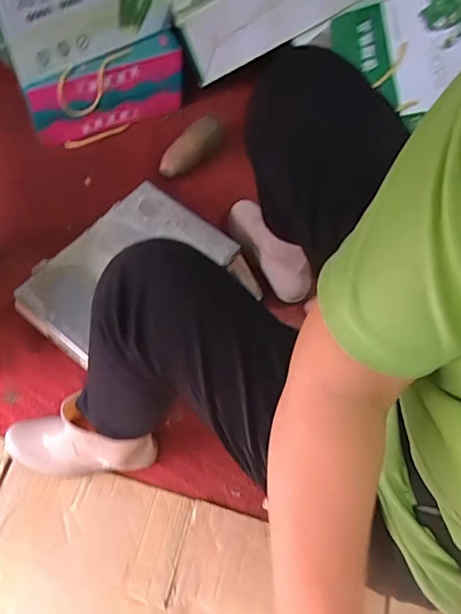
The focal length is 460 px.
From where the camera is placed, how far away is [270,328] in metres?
0.47

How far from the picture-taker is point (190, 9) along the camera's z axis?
0.98 m

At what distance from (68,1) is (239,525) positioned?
3.201ft

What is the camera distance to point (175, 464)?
706 millimetres

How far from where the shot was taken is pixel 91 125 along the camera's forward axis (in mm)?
1057

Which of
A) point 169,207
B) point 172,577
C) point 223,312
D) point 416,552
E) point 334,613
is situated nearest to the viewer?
point 334,613

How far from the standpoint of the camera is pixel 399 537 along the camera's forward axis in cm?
37.4

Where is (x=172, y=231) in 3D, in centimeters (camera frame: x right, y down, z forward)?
(-11.3, -13.0, 85.2)

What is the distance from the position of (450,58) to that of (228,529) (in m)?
0.88

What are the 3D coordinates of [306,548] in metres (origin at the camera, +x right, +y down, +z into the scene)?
(0.046, 0.153, 0.277)

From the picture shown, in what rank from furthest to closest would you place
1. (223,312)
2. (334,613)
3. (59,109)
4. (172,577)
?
(59,109), (172,577), (223,312), (334,613)

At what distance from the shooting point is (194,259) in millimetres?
449

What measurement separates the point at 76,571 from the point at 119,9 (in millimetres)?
1041

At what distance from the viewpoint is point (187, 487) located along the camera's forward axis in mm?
700

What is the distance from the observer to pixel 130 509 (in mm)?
684

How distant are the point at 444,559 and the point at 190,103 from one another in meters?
1.01

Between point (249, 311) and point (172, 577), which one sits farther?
point (172, 577)

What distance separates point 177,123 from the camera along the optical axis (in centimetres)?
112.7

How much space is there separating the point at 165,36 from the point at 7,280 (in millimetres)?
612

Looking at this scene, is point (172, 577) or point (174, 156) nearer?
point (172, 577)

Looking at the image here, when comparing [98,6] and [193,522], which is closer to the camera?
[193,522]

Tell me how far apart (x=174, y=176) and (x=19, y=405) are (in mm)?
583

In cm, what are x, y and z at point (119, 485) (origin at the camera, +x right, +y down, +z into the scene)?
(-18.4, 29.7, 69.7)
